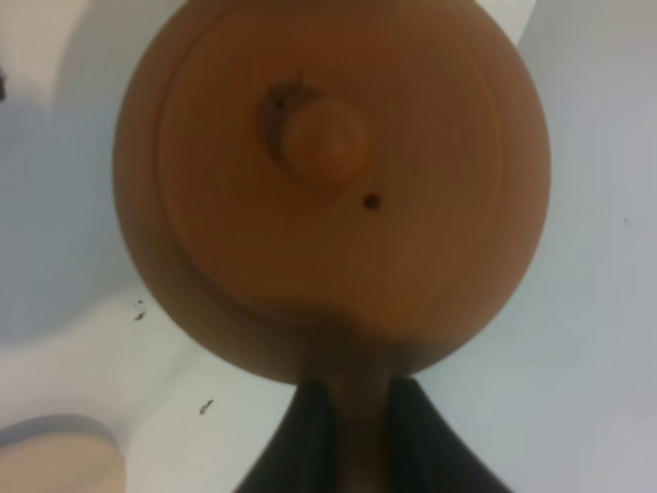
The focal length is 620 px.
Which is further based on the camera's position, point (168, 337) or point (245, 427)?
point (245, 427)

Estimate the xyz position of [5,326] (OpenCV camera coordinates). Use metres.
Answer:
(-0.102, 0.025, 0.199)

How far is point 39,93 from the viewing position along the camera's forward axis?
0.172m

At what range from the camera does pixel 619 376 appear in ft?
1.395

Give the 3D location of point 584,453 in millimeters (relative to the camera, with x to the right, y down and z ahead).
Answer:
(176, 143, 438)

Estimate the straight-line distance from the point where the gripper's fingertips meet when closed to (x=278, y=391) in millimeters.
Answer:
272

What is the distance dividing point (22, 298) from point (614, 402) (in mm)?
380

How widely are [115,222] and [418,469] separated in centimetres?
16.1

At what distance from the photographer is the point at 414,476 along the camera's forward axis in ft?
0.282

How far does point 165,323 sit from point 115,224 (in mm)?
61

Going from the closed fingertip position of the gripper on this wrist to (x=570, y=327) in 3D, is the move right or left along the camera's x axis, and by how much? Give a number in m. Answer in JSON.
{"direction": "right", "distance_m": 0.159}

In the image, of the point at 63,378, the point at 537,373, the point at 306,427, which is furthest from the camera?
the point at 537,373

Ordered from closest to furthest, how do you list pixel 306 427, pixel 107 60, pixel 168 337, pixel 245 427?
pixel 306 427
pixel 107 60
pixel 168 337
pixel 245 427

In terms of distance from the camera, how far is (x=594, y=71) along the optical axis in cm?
39.7

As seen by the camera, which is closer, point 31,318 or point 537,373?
point 31,318

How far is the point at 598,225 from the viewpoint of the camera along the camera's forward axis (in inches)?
16.19

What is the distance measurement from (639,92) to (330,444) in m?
0.374

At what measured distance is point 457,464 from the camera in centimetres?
8.5

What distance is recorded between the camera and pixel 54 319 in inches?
8.39

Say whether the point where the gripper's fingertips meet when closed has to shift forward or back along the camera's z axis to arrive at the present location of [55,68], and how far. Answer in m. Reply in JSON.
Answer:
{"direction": "forward", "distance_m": 0.052}

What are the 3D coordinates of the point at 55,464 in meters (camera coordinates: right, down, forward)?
(-0.104, 0.082, 0.238)

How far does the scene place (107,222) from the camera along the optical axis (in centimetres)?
21.2

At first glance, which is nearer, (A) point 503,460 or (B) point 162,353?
(B) point 162,353

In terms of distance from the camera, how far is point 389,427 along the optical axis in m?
0.102

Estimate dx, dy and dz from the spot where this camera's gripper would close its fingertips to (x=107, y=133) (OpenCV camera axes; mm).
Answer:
(-72, -65, 75)

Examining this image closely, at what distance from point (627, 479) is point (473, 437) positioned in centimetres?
10.6

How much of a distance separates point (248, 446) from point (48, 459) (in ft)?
0.550
